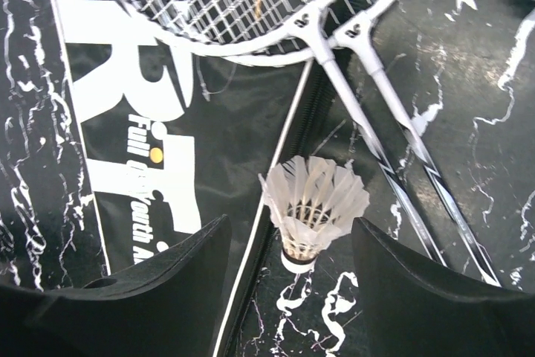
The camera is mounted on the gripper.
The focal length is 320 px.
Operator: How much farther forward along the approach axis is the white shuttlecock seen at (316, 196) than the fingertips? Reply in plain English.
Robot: 1.9in in the pointing direction.
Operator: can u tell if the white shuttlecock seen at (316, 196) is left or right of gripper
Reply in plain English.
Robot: Going by the photo, right.
